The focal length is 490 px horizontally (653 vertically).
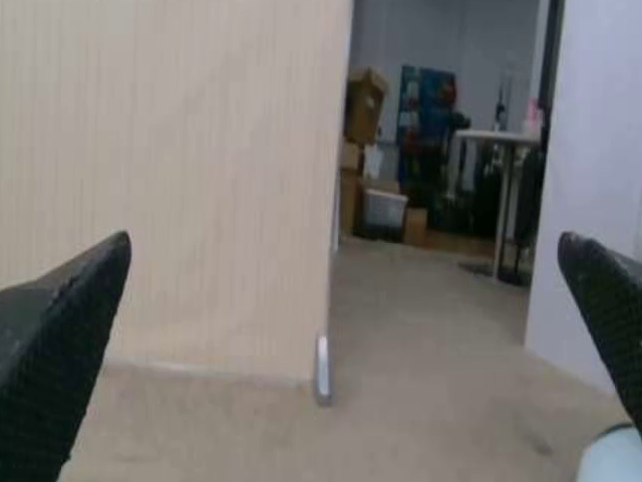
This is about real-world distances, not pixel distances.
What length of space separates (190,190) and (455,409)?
2.886 ft

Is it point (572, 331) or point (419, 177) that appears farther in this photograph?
point (419, 177)

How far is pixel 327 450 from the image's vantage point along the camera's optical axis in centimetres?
110.6

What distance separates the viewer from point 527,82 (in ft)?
18.916

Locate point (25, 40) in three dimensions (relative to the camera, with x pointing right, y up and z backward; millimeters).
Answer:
(-777, 395, -1238)

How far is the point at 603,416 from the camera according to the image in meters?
1.457

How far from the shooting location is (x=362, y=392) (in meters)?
1.415

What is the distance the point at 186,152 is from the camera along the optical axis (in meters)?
1.318

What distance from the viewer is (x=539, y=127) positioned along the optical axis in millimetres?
3086

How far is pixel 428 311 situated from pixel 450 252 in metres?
2.126

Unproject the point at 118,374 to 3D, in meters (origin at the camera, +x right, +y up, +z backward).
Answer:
(-0.561, -0.277, -1.332)

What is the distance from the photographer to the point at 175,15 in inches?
49.43

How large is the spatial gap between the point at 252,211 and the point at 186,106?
0.277 m

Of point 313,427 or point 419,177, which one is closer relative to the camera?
point 313,427

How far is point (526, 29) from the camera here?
6.012 metres

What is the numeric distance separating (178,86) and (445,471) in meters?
0.977

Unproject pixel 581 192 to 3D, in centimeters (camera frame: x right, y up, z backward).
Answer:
(92.4, 13.0, -174.7)

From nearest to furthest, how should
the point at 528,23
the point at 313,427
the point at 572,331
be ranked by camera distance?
the point at 313,427 → the point at 572,331 → the point at 528,23

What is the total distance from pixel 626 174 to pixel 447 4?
5.096 meters

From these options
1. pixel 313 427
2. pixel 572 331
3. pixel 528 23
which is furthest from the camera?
pixel 528 23

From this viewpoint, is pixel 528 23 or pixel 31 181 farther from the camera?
pixel 528 23

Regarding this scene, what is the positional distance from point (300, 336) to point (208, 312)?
274 millimetres

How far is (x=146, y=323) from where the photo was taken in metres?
1.393
